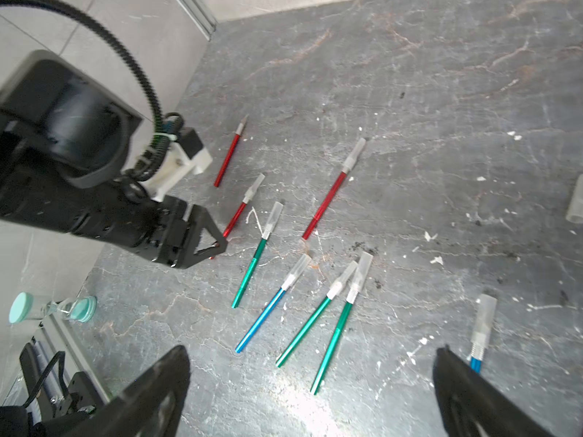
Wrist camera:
If the robot's leftward approach in the camera view was meant to end in line with the loose cap at 582,203, which error did it make, stopped short or overshot? overshot
Suppose the robot wants the loose cap at 582,203 to leave its view as fast as possible. Should it rotate the camera right or left? left
